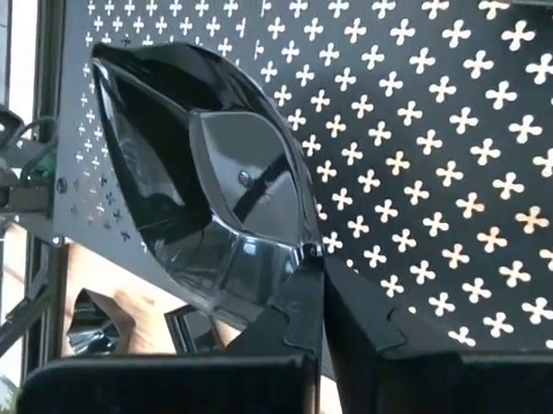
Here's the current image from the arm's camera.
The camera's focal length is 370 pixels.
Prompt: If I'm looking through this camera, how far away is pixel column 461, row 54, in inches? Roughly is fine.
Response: Pixel column 461, row 54 sits 4 inches from the camera.

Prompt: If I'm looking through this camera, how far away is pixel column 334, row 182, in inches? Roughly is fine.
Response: Pixel column 334, row 182 sits 5 inches from the camera.

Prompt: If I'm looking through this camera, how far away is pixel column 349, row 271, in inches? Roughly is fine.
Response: Pixel column 349, row 271 sits 4 inches from the camera.

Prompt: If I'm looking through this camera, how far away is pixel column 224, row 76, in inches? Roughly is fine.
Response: Pixel column 224, row 76 sits 4 inches from the camera.

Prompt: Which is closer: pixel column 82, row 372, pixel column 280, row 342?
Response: Between pixel column 82, row 372 and pixel column 280, row 342, the one that comes first in depth is pixel column 82, row 372.

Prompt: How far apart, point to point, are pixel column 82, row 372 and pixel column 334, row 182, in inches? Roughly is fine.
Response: The distance of pixel column 82, row 372 from pixel column 334, row 182 is about 4 inches.

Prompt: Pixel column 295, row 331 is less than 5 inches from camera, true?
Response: yes

